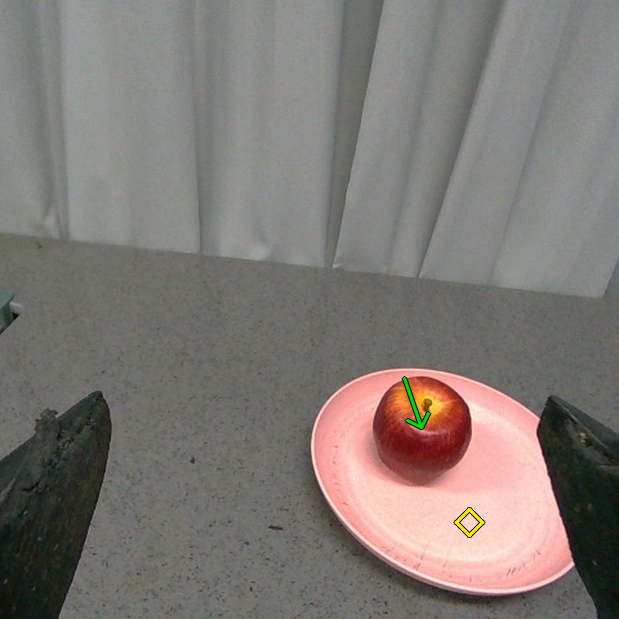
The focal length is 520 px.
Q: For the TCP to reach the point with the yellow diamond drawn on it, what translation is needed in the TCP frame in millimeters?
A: right: 145 mm / down: 277 mm / forward: 190 mm
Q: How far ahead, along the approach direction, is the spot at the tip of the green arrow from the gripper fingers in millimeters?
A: roughly 226 mm
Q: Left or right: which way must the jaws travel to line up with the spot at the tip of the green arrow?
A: right
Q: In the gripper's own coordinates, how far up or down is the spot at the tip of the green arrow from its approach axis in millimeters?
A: down: 209 mm
